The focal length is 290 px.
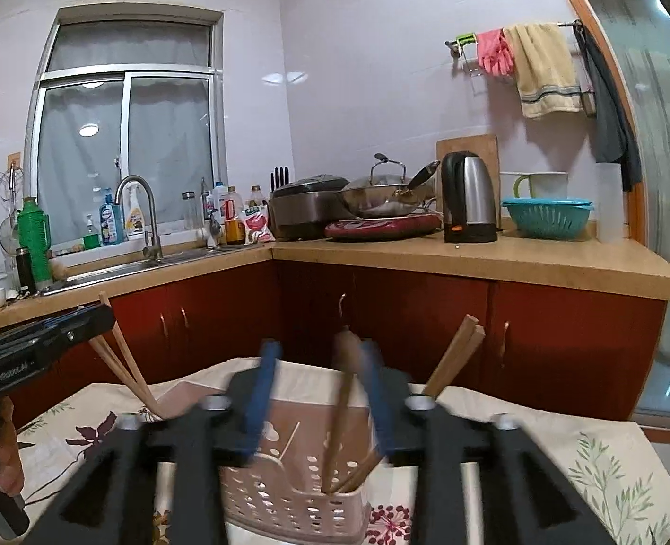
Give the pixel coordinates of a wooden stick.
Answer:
[343, 396]

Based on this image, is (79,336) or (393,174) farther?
(393,174)

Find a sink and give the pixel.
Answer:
(139,266)

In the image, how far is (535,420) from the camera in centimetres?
30.9

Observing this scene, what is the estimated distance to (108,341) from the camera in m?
0.608

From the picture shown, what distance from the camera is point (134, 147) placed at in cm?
119.4

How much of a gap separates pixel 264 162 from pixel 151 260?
2.865 ft

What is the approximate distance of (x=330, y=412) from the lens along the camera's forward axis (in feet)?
0.680

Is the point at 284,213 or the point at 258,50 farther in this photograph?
the point at 258,50

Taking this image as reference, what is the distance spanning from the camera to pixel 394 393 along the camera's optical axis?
0.085 meters

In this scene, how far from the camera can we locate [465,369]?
540 mm

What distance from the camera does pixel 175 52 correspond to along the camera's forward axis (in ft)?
4.060

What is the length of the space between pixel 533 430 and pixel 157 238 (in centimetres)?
134.6

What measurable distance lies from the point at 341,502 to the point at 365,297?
1.874ft

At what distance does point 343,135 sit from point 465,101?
2.185 ft

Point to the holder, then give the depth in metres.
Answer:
[291,491], 0.163 metres

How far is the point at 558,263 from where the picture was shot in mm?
381

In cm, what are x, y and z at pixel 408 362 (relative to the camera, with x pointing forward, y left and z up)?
(65.1, -17.5, -21.0)

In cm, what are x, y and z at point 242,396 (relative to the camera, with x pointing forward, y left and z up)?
(7.9, 2.7, -3.7)

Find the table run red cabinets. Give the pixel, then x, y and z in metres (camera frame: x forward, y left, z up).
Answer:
(413, 330), at (0.627, -0.177, -0.129)

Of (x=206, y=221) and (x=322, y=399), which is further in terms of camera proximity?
(x=206, y=221)
